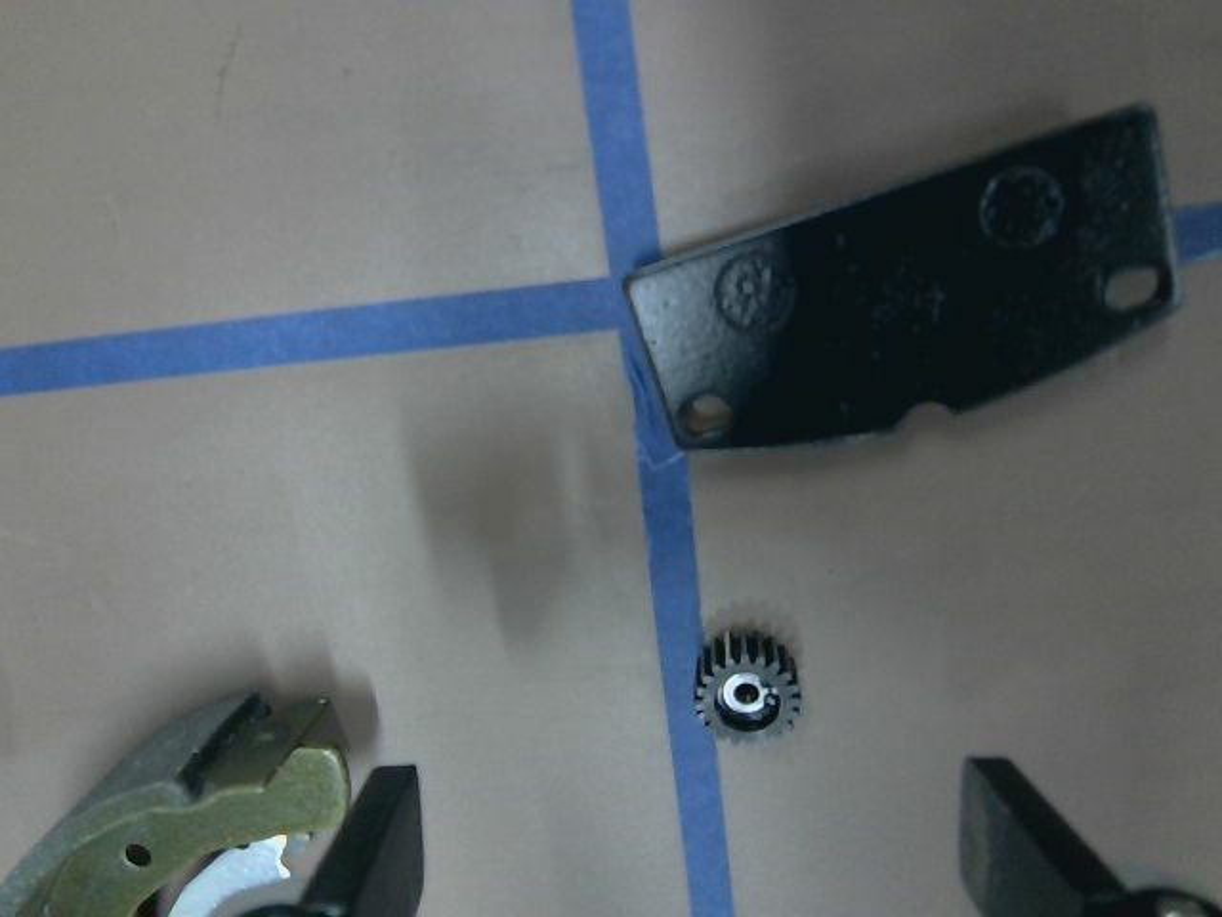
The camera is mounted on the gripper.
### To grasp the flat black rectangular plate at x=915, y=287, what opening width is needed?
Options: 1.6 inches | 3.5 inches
1.6 inches

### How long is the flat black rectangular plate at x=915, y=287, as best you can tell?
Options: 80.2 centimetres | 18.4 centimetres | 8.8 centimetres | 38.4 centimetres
8.8 centimetres

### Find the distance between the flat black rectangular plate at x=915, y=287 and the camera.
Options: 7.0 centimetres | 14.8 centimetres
14.8 centimetres

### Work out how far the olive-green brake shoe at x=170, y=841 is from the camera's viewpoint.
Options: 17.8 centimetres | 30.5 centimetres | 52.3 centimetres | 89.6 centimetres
17.8 centimetres

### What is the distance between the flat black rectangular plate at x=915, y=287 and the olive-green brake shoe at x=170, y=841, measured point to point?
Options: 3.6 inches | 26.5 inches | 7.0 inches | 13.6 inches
7.0 inches

